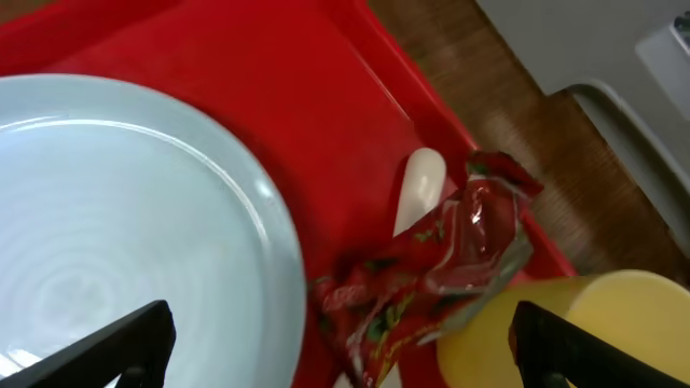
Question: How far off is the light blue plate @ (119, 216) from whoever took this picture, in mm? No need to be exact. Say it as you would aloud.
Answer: One hundred fifty-four millimetres.

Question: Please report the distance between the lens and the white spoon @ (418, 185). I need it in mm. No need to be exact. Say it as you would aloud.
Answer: One hundred eighty-two millimetres.

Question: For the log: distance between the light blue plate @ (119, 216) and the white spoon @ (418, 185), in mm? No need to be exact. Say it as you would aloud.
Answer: One hundred forty-two millimetres.

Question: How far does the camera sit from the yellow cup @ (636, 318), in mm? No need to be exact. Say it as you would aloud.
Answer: One hundred thirty millimetres.

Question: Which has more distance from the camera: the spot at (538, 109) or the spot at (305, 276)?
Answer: The spot at (538, 109).

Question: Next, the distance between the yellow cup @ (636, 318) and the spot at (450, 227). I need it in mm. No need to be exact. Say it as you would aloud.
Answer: Seventy-nine millimetres.

